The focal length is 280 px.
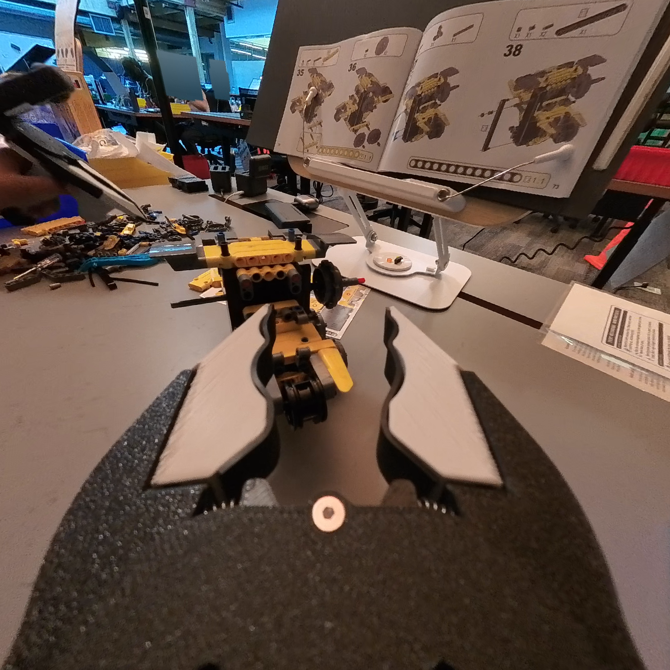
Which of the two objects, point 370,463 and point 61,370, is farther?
point 61,370

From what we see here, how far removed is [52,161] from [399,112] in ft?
1.393

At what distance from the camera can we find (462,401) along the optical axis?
0.081 m

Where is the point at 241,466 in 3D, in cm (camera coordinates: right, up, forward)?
(-2.1, -3.0, 6.4)

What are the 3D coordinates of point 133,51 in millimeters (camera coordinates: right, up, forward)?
(-3290, 4624, 4590)

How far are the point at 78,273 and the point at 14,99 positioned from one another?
0.199 meters

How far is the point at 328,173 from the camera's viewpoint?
1.145 ft

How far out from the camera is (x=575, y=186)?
0.220 m

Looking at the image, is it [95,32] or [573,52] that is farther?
[95,32]

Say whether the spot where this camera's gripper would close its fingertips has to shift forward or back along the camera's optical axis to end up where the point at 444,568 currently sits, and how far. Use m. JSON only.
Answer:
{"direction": "back", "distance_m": 0.107}

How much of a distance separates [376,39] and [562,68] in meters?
0.192

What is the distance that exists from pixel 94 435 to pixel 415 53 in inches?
17.43

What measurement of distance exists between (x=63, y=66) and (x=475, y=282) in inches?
61.44

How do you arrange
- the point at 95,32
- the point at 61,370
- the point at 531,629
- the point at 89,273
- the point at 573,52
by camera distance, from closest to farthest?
the point at 531,629, the point at 573,52, the point at 61,370, the point at 89,273, the point at 95,32

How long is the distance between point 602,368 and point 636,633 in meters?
0.234

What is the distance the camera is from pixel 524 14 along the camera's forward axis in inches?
8.58

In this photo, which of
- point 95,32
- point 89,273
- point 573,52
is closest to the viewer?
point 573,52

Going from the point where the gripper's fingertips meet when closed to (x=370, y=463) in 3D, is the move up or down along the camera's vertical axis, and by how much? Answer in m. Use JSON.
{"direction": "down", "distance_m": 0.108}

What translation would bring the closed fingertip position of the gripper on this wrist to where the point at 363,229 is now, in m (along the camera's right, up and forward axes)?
(0.048, 0.163, 0.322)

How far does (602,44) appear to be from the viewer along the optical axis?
0.199 meters

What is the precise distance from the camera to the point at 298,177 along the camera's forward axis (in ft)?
10.364

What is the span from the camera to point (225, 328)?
31.2 cm

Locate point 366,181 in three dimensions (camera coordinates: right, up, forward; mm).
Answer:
(35, 170, 311)

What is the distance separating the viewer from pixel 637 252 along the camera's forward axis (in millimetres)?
1525

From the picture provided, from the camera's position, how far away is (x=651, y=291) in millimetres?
2087

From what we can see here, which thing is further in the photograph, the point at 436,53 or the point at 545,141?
the point at 436,53

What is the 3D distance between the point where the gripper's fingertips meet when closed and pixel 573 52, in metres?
0.267
